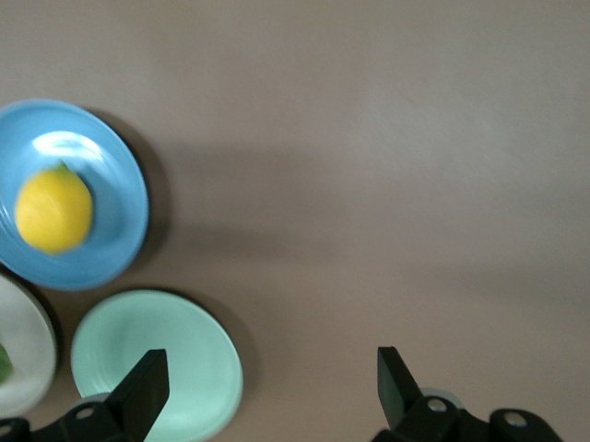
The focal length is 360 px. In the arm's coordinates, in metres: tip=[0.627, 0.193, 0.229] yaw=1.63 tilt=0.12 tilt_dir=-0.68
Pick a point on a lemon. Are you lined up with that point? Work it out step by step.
Lemon: at (53, 202)
Where the gripper would land: (301, 235)
Offset right in the picture ≈ -0.234 m
Offset up in the picture ≈ 0.045 m
Picture right, in the arm's axes = (cos(yaw), sin(yaw)) = (cos(1.63), sin(1.63)) = (-0.059, 0.998)
Picture up, in the arm's axes = (-sin(yaw), cos(yaw)) = (-0.998, -0.059)
Move = offset right × picture right + offset up × picture up = -0.234 × (-0.059, 0.998) + 0.045 × (-0.998, -0.059) = (-0.031, -0.236) m
New position = tip + move = (0.627, 0.193) + (-0.031, -0.236) = (0.596, -0.043) m
Distance to move = √((-0.031)² + (-0.236)²) = 0.238 m
Lined up (within 0.02 m)? 0.238 ≥ 0.02, so no
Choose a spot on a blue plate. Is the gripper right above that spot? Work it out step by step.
Blue plate: at (43, 133)
Where the gripper would land: (301, 235)
Offset right in the picture ≈ -0.270 m
Offset up in the picture ≈ 0.112 m
Picture right, in the arm's axes = (cos(yaw), sin(yaw)) = (cos(1.63), sin(1.63)) = (-0.059, 0.998)
Picture up, in the arm's axes = (-sin(yaw), cos(yaw)) = (-0.998, -0.059)
Move = offset right × picture right + offset up × picture up = -0.270 × (-0.059, 0.998) + 0.112 × (-0.998, -0.059) = (-0.096, -0.276) m
New position = tip + move = (0.627, 0.193) + (-0.096, -0.276) = (0.531, -0.083) m
Distance to move = √((-0.096)² + (-0.276)²) = 0.292 m
Lined up (within 0.02 m)? 0.292 ≥ 0.02, so no
